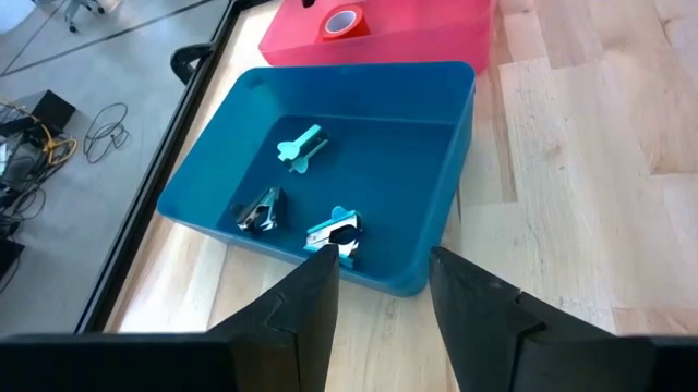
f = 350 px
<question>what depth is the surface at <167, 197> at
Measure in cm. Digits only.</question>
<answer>33.0</answer>
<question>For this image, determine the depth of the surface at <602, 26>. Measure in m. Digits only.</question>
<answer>0.329</answer>
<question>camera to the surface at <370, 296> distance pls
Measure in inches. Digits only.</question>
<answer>11.0</answer>
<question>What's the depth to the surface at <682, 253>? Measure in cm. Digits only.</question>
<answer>21.8</answer>
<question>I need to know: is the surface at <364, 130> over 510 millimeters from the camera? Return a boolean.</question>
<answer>False</answer>
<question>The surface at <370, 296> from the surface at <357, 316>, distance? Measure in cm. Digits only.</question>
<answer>1.8</answer>
